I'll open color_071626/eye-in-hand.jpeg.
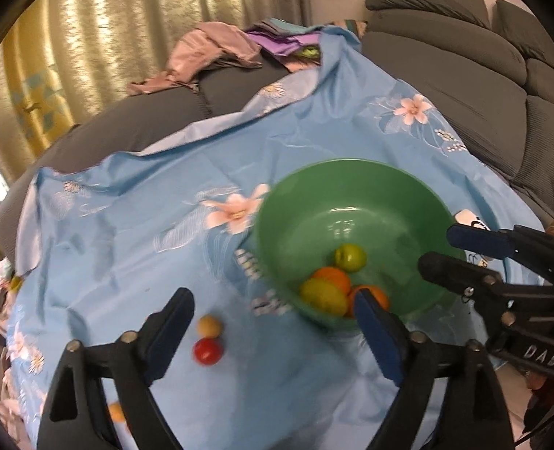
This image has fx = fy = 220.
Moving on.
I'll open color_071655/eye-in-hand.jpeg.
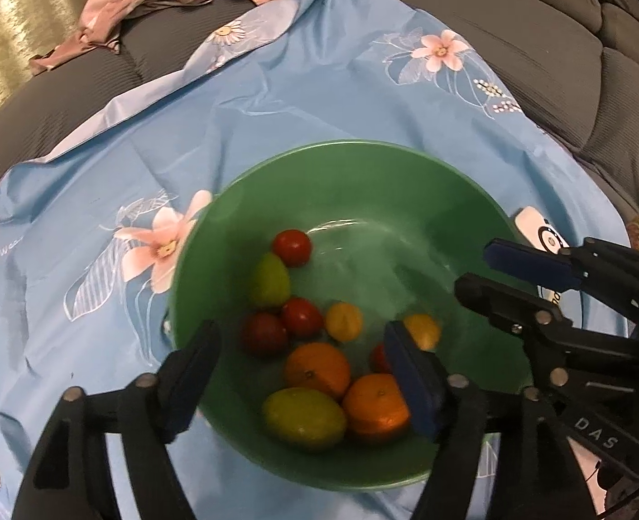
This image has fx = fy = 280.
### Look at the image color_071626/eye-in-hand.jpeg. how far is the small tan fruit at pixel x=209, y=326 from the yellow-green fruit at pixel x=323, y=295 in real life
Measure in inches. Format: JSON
{"estimate_in": 4.7}

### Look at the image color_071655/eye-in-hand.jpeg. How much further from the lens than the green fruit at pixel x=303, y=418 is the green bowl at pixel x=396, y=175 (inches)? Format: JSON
{"estimate_in": 3.0}

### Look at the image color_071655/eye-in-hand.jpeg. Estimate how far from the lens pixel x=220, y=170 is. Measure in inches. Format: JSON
{"estimate_in": 10.3}

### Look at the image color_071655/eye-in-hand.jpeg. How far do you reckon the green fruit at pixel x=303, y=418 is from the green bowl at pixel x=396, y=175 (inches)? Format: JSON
{"estimate_in": 6.6}

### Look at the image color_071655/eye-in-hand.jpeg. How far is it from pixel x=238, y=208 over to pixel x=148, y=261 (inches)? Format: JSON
{"estimate_in": 3.8}

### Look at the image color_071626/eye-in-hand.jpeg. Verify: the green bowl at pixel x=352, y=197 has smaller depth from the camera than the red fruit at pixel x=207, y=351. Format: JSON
{"estimate": false}

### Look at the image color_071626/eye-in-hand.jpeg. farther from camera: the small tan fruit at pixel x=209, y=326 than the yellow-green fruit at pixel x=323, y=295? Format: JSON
{"estimate": true}

